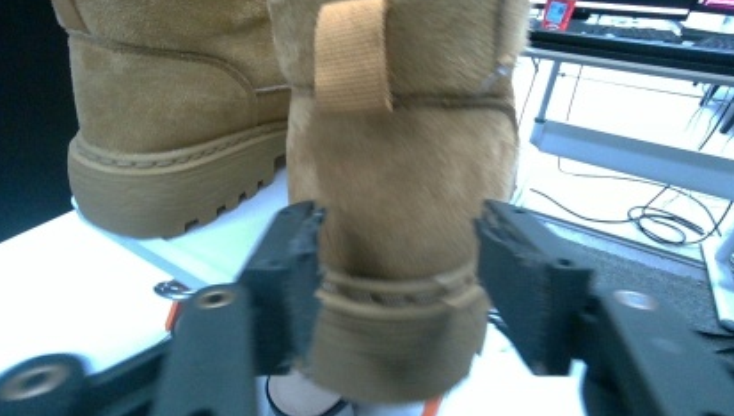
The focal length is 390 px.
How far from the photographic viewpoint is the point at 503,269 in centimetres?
8.6

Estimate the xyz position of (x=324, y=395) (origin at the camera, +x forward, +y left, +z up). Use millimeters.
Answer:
(251, 28, -122)

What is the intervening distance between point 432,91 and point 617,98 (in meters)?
1.75

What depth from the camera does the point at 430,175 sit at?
0.419 feet

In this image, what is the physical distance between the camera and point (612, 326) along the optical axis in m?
0.06

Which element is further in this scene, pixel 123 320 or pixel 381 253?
pixel 123 320

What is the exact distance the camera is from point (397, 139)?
125mm

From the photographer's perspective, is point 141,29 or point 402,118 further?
point 141,29

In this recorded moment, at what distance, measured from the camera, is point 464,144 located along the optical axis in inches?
5.04

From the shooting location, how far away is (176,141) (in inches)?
7.52

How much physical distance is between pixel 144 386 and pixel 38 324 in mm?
409

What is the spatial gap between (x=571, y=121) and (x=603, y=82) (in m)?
0.18

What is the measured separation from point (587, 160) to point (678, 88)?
0.38 metres

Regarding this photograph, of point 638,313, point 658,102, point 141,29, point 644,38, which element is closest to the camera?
point 638,313

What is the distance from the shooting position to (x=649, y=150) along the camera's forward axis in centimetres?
141.4

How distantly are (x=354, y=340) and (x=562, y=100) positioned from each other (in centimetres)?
174.6

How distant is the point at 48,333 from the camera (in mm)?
350

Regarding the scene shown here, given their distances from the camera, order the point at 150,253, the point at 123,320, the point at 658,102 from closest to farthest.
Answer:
1. the point at 150,253
2. the point at 123,320
3. the point at 658,102

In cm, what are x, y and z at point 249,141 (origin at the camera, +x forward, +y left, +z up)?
(22.8, 6.9, 3.9)

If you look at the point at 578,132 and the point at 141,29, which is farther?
the point at 578,132

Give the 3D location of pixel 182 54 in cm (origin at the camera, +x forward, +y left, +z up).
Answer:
(17.5, 8.5, 7.0)

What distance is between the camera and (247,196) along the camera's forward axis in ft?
0.79

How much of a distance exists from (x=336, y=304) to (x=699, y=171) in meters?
1.72
